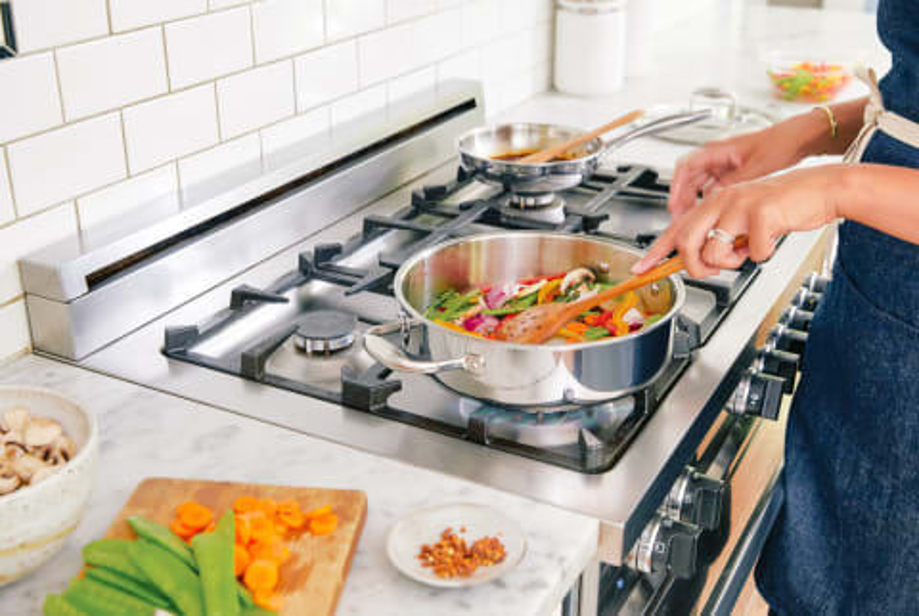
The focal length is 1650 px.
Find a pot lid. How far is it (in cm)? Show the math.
Pixel: (713, 125)
Edge pixels: (636, 123), (776, 115)
Apparent size = √((776 - 636)² + (123 - 115)²) = 140 px
Real size ≈ 20.5 cm
Distance = focal length · real size / apparent size = 1650 · 20.5 / 140 = 241.6 cm
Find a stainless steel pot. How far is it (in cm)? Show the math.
Pixel: (506, 358)
Edge pixels: (372, 328), (671, 335)
Apparent size = √((671 - 372)² + (335 - 328)²) = 299 px
Real size ≈ 27.3 cm
Distance = focal length · real size / apparent size = 1650 · 27.3 / 299 = 150.7 cm
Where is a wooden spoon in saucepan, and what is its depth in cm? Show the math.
Pixel: (569, 312)
Edge pixels: (500, 337), (745, 238)
Apparent size = √((745 - 500)² + (337 - 238)²) = 264 px
Real size ≈ 25.4 cm
Distance = focal length · real size / apparent size = 1650 · 25.4 / 264 = 158.8 cm
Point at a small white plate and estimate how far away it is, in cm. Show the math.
Pixel: (454, 521)
Edge pixels: (387, 544), (525, 538)
Apparent size = √((525 - 387)² + (544 - 538)²) = 138 px
Real size ≈ 11.4 cm
Distance = focal length · real size / apparent size = 1650 · 11.4 / 138 = 136.3 cm
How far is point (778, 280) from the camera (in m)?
1.87
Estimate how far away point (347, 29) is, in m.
2.03
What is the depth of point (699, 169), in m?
1.81
